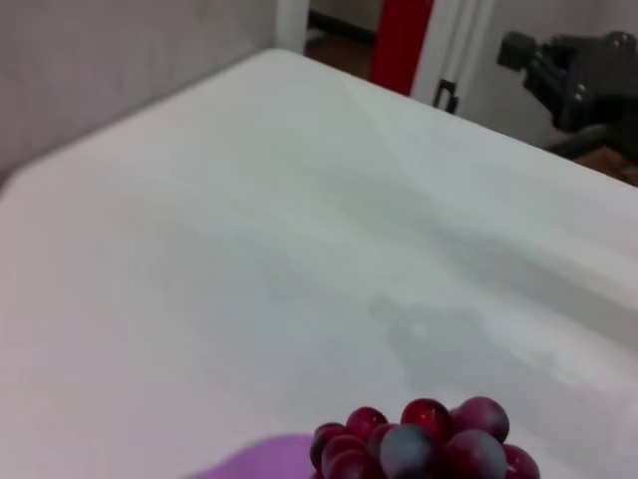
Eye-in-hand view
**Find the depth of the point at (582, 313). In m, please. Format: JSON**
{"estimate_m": 0.497}

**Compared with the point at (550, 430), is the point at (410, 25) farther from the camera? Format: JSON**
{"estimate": true}

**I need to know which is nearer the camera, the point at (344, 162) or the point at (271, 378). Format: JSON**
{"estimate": "point at (271, 378)"}

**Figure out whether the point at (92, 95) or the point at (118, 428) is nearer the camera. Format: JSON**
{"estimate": "point at (118, 428)"}

